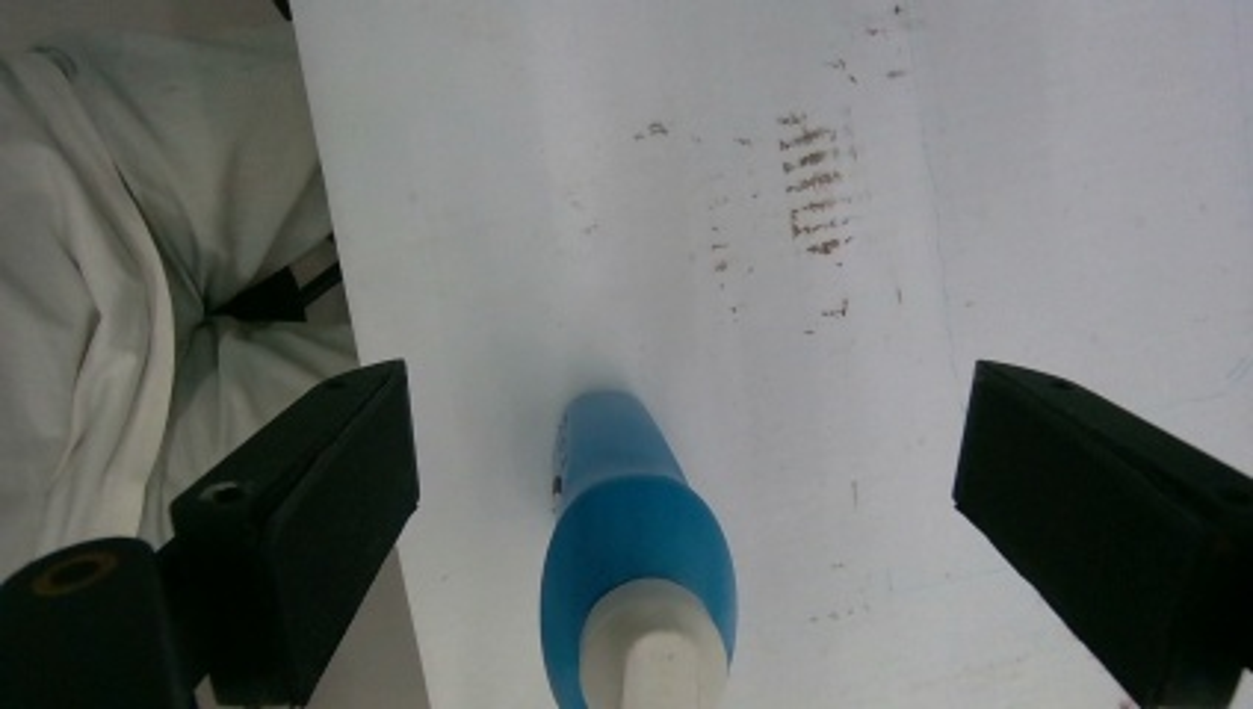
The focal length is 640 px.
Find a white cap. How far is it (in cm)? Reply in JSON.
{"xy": [654, 651], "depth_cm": 12.9}
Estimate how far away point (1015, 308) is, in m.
0.341
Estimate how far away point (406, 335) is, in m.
0.317
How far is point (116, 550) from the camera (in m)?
0.061
